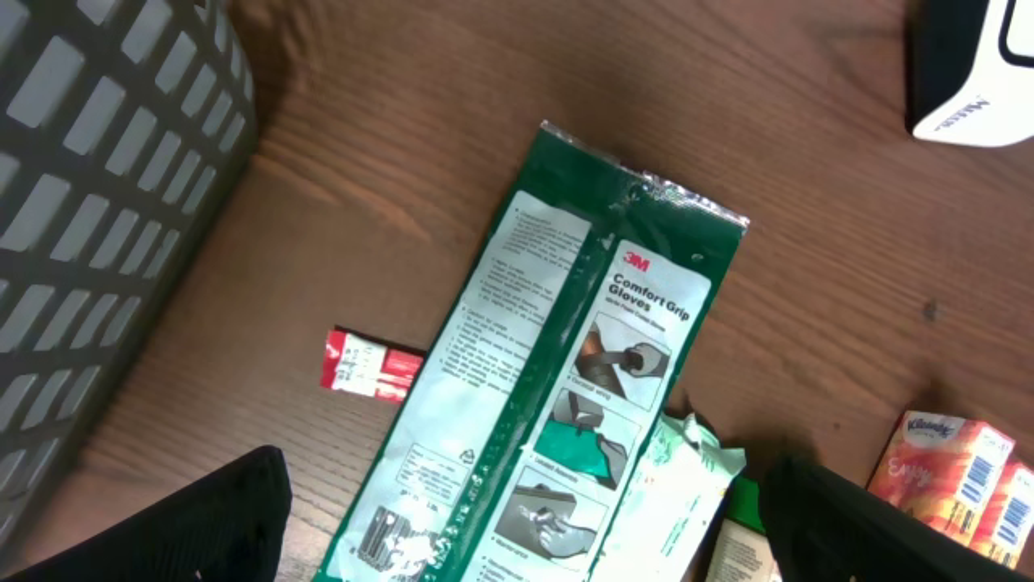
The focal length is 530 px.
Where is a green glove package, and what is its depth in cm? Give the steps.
Location: (514, 445)
Opposite edges: (431, 348), (640, 454)
Size in pixels = √((640 - 431)² + (454 - 348)²) = 234 px
True size ≈ 13.0 cm
Depth = focal length · true size / size in pixels = 530 · 13.0 / 234 = 29.4 cm
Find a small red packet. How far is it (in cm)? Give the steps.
Location: (372, 369)
Opposite edges: (325, 355), (415, 378)
Size in pixels = √((415 - 325)² + (378 - 355)²) = 93 px
True size ≈ 5.4 cm
Depth = focal length · true size / size in pixels = 530 · 5.4 / 93 = 30.8 cm
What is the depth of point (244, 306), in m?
0.30
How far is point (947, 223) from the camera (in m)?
0.37
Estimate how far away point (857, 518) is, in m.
0.07
